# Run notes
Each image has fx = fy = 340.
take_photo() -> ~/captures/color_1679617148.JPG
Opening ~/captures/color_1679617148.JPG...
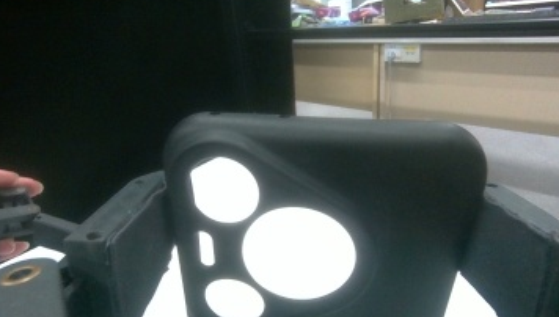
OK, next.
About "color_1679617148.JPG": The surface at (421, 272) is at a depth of 8.4 centimetres.
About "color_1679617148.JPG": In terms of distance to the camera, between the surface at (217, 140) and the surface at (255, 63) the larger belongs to the surface at (255, 63).
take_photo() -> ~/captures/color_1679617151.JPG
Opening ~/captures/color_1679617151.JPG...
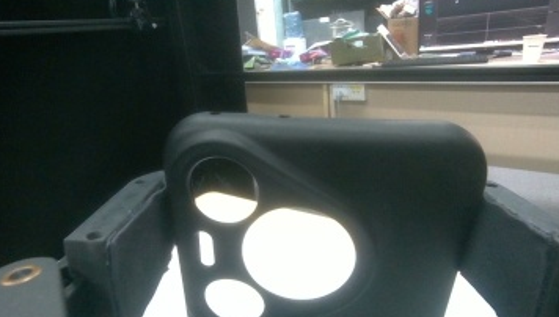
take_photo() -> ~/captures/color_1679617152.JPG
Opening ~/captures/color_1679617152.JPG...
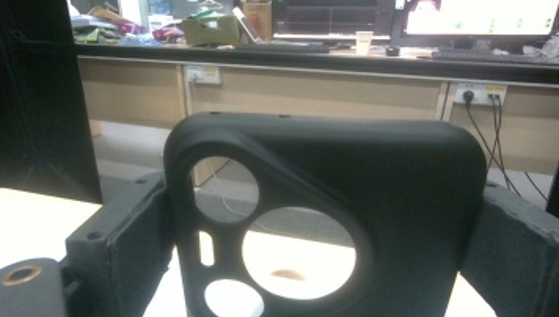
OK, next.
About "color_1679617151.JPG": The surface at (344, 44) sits 169.2 centimetres from the camera.
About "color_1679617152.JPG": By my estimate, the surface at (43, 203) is 52.8 centimetres from the camera.
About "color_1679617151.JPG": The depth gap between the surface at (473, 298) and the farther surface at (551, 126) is 93.6 centimetres.
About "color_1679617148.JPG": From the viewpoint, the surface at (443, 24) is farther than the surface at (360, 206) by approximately 88.3 centimetres.
